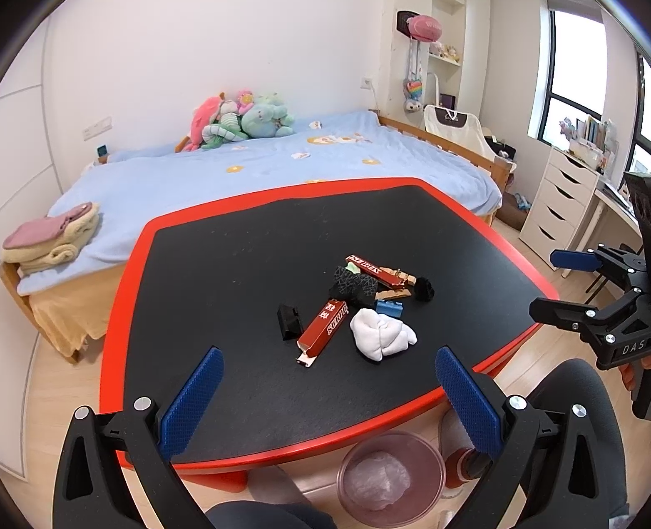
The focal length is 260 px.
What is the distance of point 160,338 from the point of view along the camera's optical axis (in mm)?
267

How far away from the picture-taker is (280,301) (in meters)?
0.32

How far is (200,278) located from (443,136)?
65.87 inches

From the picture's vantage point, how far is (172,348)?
0.846 feet

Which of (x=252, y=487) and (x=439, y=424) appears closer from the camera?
(x=252, y=487)

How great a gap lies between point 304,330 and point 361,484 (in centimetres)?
49.8

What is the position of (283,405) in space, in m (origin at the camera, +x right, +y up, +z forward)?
(-0.041, -0.135, 0.219)

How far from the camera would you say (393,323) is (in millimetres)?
261

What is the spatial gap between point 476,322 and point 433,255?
143 millimetres

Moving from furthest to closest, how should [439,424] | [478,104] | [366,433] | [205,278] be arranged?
[478,104], [439,424], [205,278], [366,433]

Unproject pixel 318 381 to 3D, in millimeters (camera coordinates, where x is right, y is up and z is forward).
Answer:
(-8, -118, 240)

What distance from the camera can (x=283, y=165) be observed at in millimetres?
900

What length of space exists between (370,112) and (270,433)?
1809 millimetres

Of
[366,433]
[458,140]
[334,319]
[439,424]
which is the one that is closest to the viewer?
[366,433]

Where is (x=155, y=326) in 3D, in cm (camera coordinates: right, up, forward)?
(-22.6, -8.0, 28.0)

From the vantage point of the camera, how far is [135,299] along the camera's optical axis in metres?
0.31

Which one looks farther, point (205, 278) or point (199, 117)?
point (199, 117)

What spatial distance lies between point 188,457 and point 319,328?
0.20 meters

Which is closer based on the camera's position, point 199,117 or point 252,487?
point 252,487

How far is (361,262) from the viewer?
358 mm

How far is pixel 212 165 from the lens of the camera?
0.95 metres

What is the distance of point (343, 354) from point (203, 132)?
53.75 inches

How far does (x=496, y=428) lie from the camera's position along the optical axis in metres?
0.05
